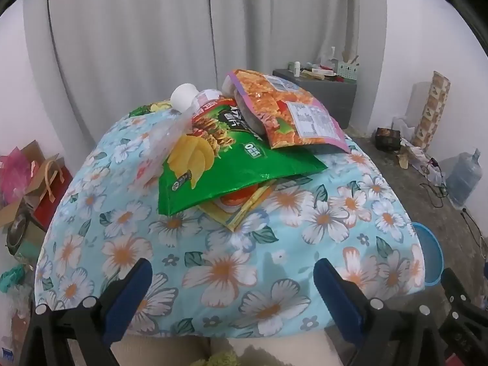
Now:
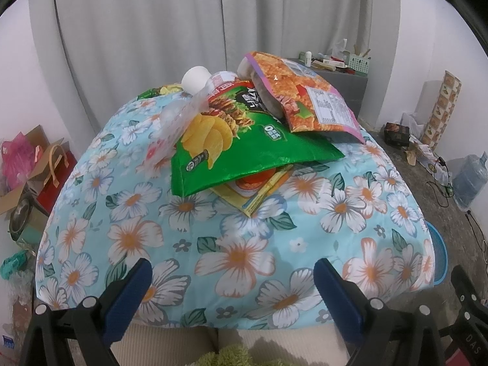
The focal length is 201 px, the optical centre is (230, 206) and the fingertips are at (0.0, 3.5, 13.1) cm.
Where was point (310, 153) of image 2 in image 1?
[290, 168]
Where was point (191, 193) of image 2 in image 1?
[177, 212]
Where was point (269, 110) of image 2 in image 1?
[250, 127]
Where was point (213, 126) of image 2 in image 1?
[196, 146]
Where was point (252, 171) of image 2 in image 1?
[232, 188]
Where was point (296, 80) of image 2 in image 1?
[276, 96]
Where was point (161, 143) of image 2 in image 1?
[150, 162]
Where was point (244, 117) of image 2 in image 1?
[225, 137]
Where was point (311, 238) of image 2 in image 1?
[293, 250]
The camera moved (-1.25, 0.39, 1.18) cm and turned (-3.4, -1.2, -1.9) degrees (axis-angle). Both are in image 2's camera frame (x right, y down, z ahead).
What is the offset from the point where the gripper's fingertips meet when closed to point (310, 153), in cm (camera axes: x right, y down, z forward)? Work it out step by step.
Same point in image 1: (290, 168)
Lens distortion: too large to triangulate
Estimated depth ≈ 19.5 cm
Right of the camera ≈ 8.5 cm
Down from the camera ≈ -5.7 cm
From the fingertips = (right, down, depth) - fingertips = (8.5, -5.7, 19.5) - (0.0, 3.5, 13.1) = (8.5, -9.2, 6.4) cm
Would the fingertips close on that exact spot? no
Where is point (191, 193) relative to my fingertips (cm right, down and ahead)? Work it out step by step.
Same point in image 1: (177, 212)
Lens distortion: too large to triangulate
Estimated depth ≈ 16.7 cm
Right of the camera = (x - centre x) · depth / focal length = (191 - 230) · 16.7 / 201 = -3.2 cm
Down from the camera = (y - centre y) · depth / focal length = (193 - 206) · 16.7 / 201 = -1.1 cm
From the fingertips = (right, down, depth) - fingertips = (-3.2, -1.1, 16.7) - (0.0, 3.5, 13.1) = (-3.2, -4.6, 3.6) cm
Would the fingertips close on that exact spot? no
